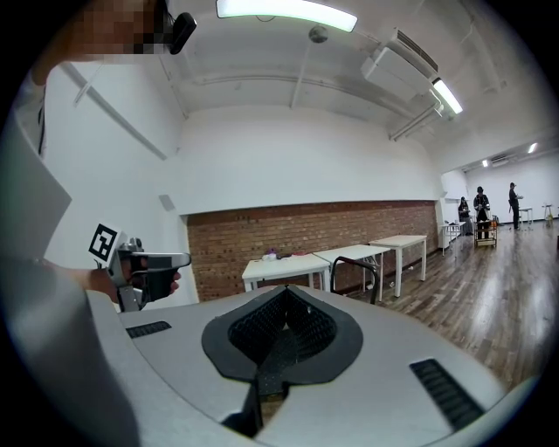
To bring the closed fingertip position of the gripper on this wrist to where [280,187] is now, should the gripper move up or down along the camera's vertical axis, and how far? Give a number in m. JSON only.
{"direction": "up", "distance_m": 0.503}

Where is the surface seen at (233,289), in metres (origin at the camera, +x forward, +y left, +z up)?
(1.572, 0.699, -0.882)

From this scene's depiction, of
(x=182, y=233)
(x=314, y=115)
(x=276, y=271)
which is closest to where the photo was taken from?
(x=276, y=271)

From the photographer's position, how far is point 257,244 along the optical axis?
166.1 centimetres

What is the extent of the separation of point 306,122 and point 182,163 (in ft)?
6.199

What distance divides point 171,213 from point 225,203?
71.6cm

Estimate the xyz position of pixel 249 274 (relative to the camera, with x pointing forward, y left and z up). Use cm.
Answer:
(108.4, 32.2, -45.0)

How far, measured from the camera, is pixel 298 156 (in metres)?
1.680

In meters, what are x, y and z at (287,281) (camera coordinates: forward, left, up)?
(1.686, -0.020, -0.789)

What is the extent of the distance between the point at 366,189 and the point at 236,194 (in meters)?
1.876

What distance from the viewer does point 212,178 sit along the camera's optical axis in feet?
4.858

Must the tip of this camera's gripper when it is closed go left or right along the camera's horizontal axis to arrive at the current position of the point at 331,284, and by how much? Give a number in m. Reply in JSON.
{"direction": "right", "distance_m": 0.415}

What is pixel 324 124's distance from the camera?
180.1cm

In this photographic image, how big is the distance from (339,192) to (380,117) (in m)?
2.007

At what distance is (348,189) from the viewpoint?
1771mm

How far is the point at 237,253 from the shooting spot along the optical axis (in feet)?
5.291

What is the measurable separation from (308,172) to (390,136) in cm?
226.4

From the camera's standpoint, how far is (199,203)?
56.82 inches

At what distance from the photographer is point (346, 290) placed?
5.909ft

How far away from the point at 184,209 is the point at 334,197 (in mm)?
1970

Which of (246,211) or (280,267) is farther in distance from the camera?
(246,211)

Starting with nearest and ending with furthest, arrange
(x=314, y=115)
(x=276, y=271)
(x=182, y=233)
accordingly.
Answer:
(x=276, y=271)
(x=182, y=233)
(x=314, y=115)

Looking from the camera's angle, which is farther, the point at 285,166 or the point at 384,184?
the point at 384,184

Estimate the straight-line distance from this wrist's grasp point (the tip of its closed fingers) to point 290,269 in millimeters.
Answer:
1093

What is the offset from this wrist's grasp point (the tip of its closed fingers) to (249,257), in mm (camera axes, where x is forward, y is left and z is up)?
(1527, 469, -387)

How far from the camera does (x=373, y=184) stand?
185.6 centimetres

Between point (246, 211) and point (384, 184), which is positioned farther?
point (384, 184)
